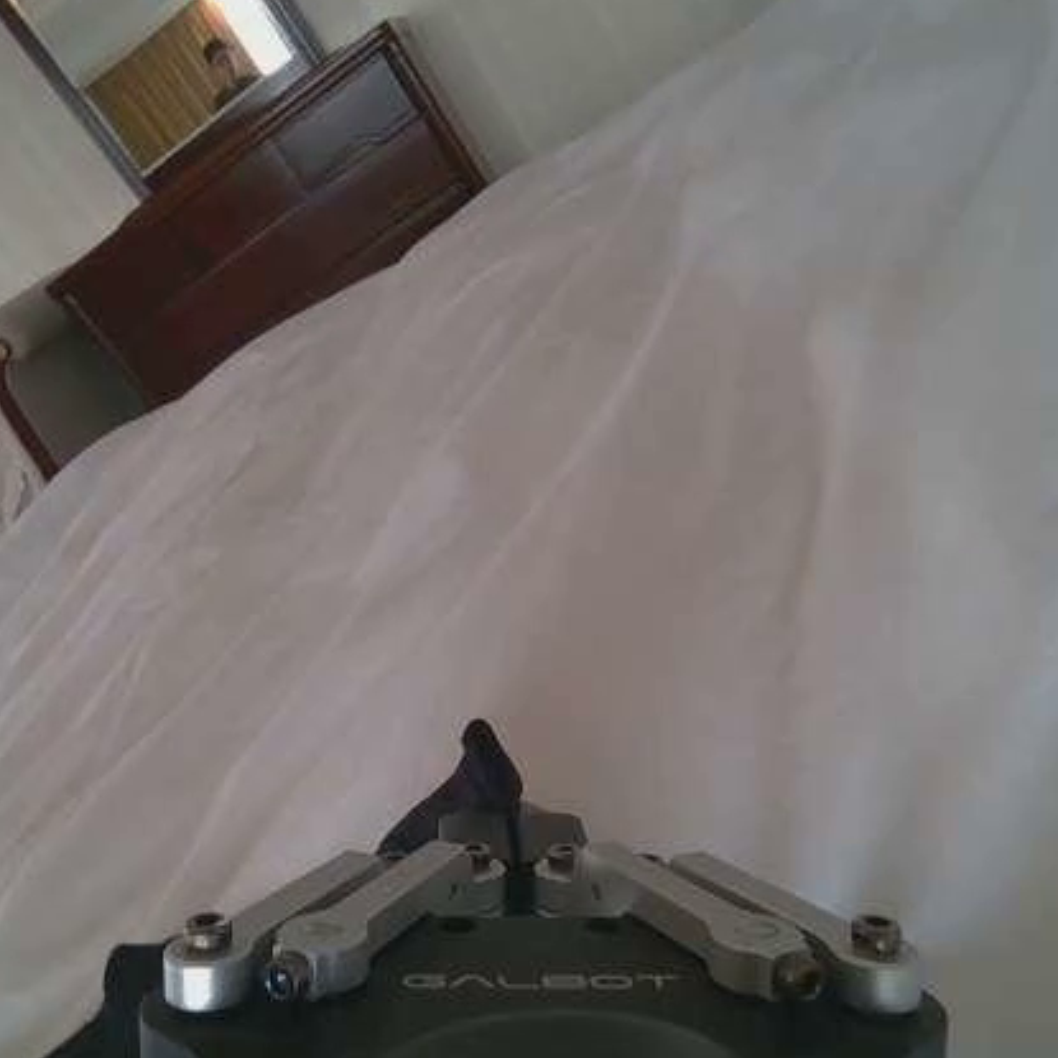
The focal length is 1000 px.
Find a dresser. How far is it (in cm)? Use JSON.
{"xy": [307, 197], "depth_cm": 261.4}
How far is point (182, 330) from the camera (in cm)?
280.1
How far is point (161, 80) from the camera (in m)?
2.873
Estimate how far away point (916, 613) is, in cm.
25.9
